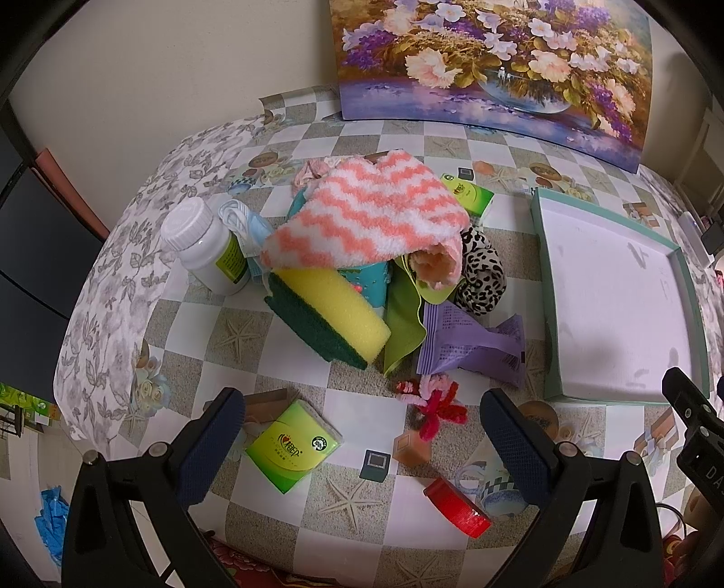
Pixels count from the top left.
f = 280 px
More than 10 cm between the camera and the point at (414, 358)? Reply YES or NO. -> YES.
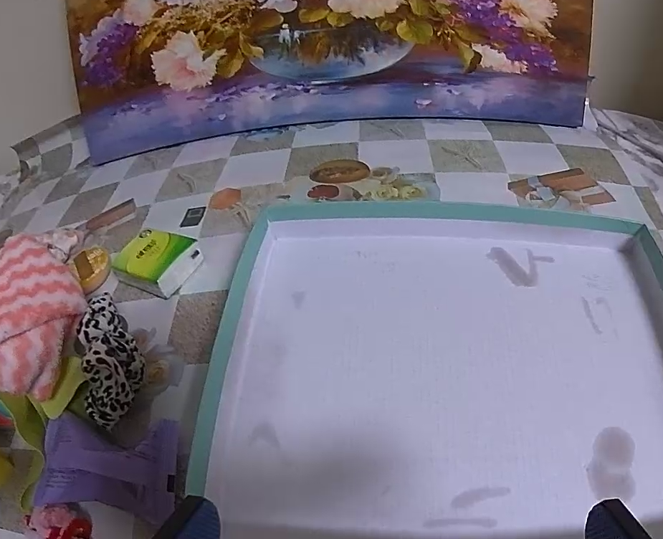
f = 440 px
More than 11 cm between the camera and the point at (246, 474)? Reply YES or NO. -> YES.
